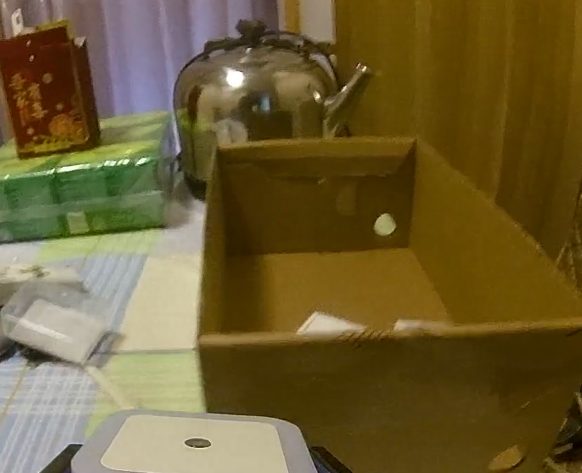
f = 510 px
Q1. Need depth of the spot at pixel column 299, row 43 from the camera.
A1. 66.4 centimeters

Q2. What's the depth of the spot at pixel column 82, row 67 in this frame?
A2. 61.4 centimeters

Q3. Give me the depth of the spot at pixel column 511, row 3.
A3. 75.5 centimeters

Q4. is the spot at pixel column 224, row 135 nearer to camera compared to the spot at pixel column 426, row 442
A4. no

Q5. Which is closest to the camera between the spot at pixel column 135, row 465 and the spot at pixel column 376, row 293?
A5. the spot at pixel column 135, row 465

